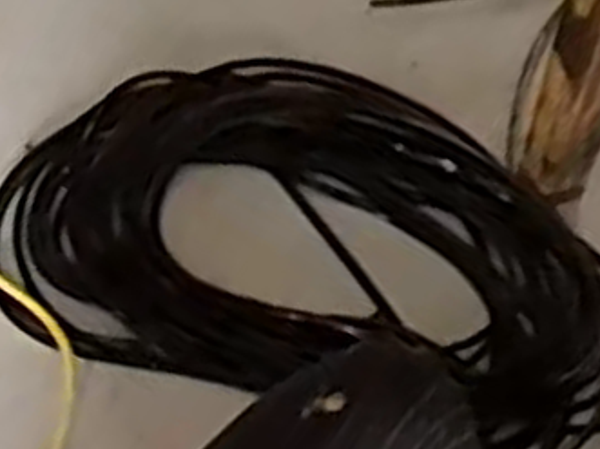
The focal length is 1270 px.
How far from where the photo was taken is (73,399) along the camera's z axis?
3.465 ft

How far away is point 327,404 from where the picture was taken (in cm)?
60.6

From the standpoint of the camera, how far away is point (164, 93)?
44.72 inches

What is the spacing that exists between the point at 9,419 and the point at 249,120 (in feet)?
1.09

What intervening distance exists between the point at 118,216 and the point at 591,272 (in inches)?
16.44

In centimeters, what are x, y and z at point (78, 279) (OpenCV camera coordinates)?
(-19.2, 4.9, 111.7)

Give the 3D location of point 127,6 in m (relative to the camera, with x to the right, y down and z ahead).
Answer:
(-0.163, -0.207, 1.232)

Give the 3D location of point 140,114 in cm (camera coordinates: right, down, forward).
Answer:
(-14.0, -9.6, 113.5)

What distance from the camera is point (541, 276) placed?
1.10 metres

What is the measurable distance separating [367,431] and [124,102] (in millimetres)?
617

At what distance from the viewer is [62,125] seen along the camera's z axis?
118.4cm

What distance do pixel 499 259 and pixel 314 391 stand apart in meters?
0.52

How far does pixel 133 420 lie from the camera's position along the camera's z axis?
1042 mm

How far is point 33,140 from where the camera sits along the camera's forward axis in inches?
46.69

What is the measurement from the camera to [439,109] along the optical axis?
3.811 ft

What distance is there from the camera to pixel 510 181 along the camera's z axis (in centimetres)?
113.3
